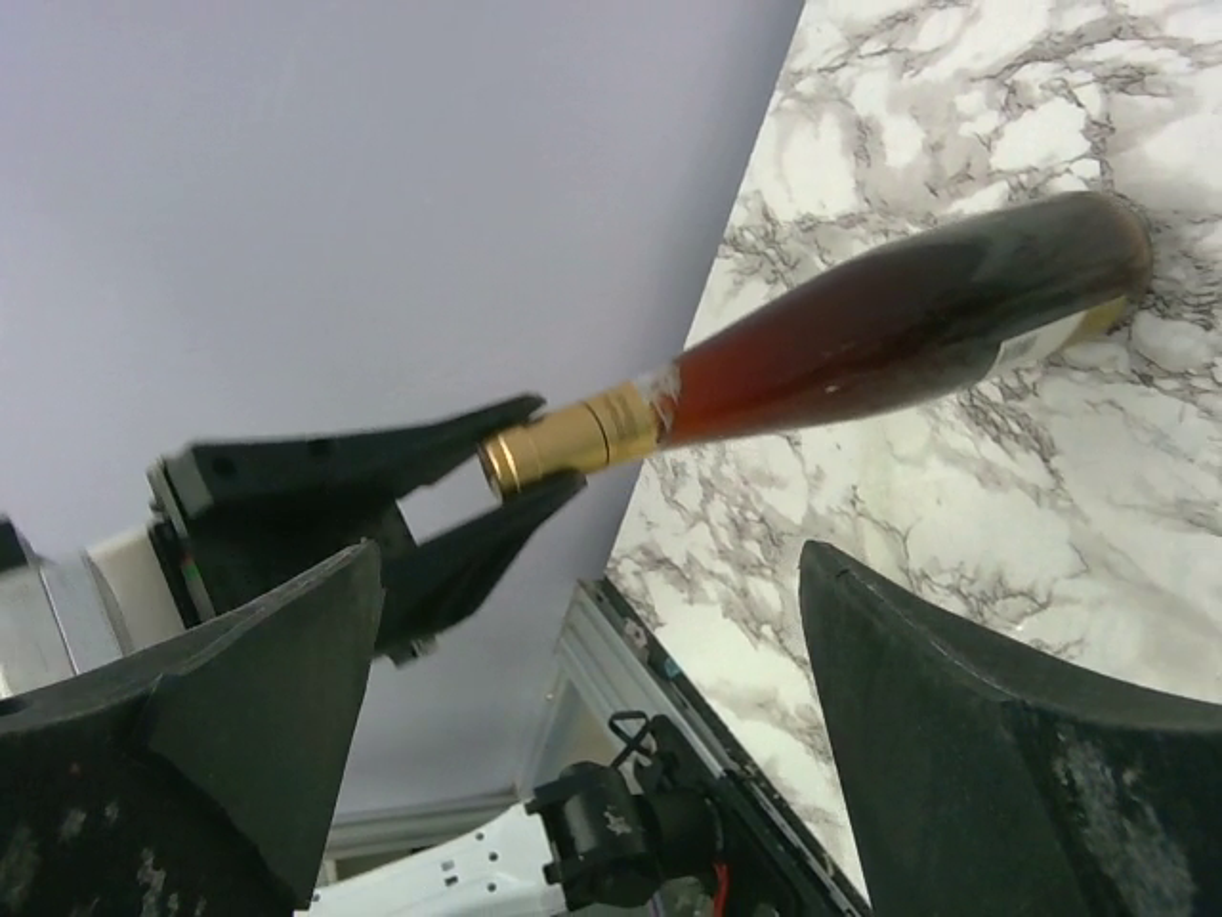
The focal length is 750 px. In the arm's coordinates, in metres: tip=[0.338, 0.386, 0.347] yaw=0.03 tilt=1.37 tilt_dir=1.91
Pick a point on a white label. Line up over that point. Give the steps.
White label: pixel (1028, 348)
Where the gripper would land: right of the image
Offset right in the image ≈ -0.023 m
Offset up in the image ≈ 0.128 m
Image right, in the arm's axes = (cos(yaw), sin(yaw)) = (cos(0.03), sin(0.03)) = (1.000, 0.030)
Image up, in the arm's axes = (-sin(yaw), cos(yaw)) = (-0.030, 1.000)
Move = offset right * image right + offset up * image up = -0.023 * (1.000, 0.030) + 0.128 * (-0.030, 1.000) = (-0.027, 0.127) m
Target = tip + move = (0.338, 0.386) + (-0.027, 0.127) = (0.311, 0.513) m
Length of the move = sqrt((-0.027)^2 + 0.127^2) = 0.130 m
Lined up before moving (within 0.02 m)? 0.130 >= 0.02, so no
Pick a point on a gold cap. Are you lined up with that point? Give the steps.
Gold cap: pixel (604, 430)
Where the gripper would land: right of the image
Offset right in the image ≈ -0.091 m
Offset up in the image ≈ 0.073 m
Image right, in the arm's axes = (cos(yaw), sin(yaw)) = (cos(0.03), sin(0.03)) = (1.000, 0.030)
Image up, in the arm's axes = (-sin(yaw), cos(yaw)) = (-0.030, 1.000)
Move = offset right * image right + offset up * image up = -0.091 * (1.000, 0.030) + 0.073 * (-0.030, 1.000) = (-0.093, 0.070) m
Target = tip + move = (0.338, 0.386) + (-0.093, 0.070) = (0.245, 0.456) m
Length of the move = sqrt((-0.093)^2 + 0.070^2) = 0.116 m
Lined up (within 0.02 m)? 0.116 >= 0.02, so no
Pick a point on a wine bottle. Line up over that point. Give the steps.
Wine bottle: pixel (957, 304)
Where the gripper would land: right of the image
Offset right in the image ≈ -0.020 m
Offset up in the image ≈ 0.131 m
Image right, in the arm's axes = (cos(yaw), sin(yaw)) = (cos(0.03), sin(0.03)) = (1.000, 0.030)
Image up, in the arm's axes = (-sin(yaw), cos(yaw)) = (-0.030, 1.000)
Move = offset right * image right + offset up * image up = -0.020 * (1.000, 0.030) + 0.131 * (-0.030, 1.000) = (-0.024, 0.130) m
Target = tip + move = (0.338, 0.386) + (-0.024, 0.130) = (0.314, 0.516) m
Length of the move = sqrt((-0.024)^2 + 0.130^2) = 0.132 m
Lined up before moving (within 0.02 m)? 0.132 >= 0.02, so no
